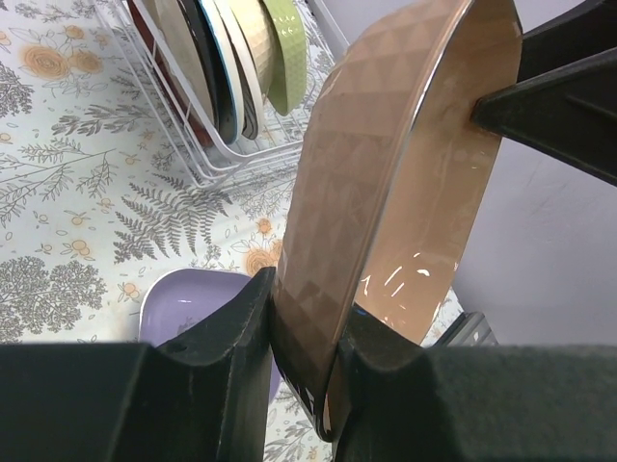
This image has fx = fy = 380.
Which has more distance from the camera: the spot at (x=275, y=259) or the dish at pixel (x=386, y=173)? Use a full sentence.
Checking the dish at pixel (x=386, y=173) against the spot at (x=275, y=259), the farther from the camera turns out to be the spot at (x=275, y=259).

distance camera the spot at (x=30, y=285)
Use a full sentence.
As far as I can tell, the spot at (x=30, y=285) is 12.4 inches from the camera.

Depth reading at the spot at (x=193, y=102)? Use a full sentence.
Seen from the camera, the spot at (x=193, y=102) lies at a depth of 13.7 inches.

